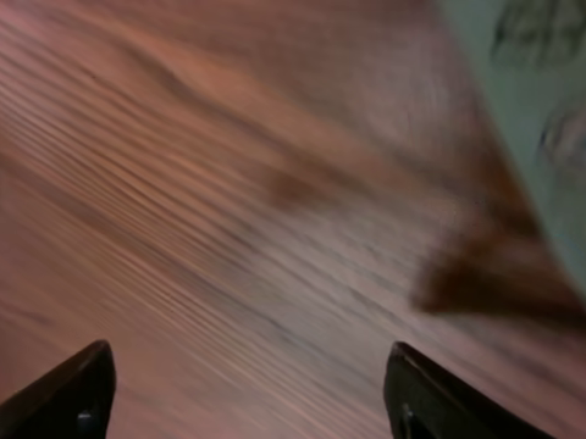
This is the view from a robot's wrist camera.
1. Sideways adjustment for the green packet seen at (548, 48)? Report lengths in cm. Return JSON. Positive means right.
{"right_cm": 5.6}
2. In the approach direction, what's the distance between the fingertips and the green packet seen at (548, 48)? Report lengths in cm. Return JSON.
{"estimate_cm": 0.7}
